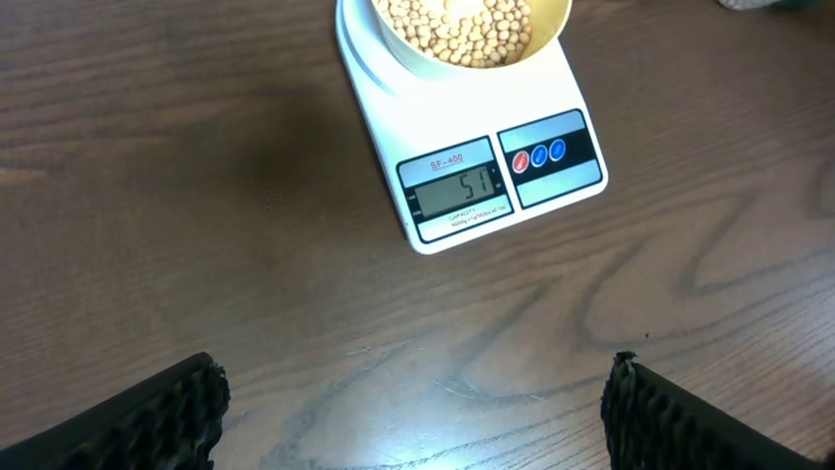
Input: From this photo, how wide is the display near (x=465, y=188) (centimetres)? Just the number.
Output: 2.0
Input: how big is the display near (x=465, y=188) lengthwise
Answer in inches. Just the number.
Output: 2.0
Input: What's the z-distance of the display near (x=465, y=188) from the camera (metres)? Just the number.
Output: 0.279
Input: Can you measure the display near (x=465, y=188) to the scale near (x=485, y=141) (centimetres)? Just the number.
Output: 3.5
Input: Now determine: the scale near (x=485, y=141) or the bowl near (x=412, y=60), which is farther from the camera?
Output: scale
